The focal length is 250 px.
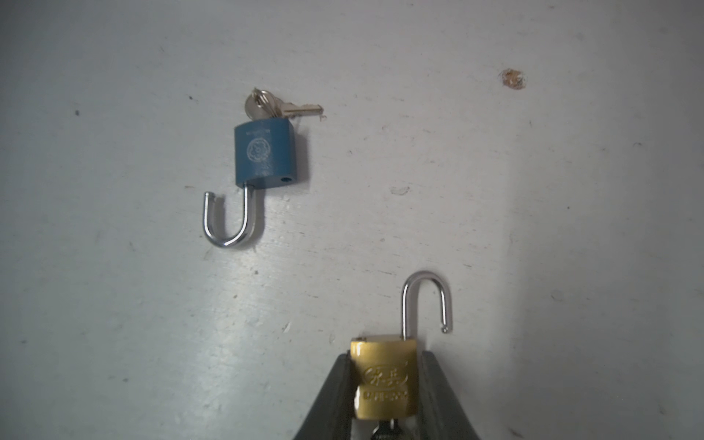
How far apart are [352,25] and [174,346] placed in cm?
16.6

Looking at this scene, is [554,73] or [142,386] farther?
[554,73]

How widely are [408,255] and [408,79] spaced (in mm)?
83

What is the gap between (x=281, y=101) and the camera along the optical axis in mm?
122

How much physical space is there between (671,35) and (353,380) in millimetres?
222

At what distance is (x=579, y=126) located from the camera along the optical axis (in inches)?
4.64

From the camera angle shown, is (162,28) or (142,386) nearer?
(142,386)

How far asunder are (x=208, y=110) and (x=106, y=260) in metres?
0.078

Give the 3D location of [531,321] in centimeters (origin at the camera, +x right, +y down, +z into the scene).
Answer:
(6.4, 3.4, 10.2)

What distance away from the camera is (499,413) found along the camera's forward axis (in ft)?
0.315

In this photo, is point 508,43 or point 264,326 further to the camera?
point 508,43

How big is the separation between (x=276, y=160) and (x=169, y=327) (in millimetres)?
80

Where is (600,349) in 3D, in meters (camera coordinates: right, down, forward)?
(0.091, 0.044, 0.100)

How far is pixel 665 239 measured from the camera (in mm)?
108

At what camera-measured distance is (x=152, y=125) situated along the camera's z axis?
0.120m

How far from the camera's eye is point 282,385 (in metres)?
0.098

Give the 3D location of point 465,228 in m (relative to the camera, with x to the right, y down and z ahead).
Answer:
(0.039, -0.002, 0.109)

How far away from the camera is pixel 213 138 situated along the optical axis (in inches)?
4.66

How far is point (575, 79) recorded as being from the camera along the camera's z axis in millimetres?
123

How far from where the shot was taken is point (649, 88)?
0.122 meters

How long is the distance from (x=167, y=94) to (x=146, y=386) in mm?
126
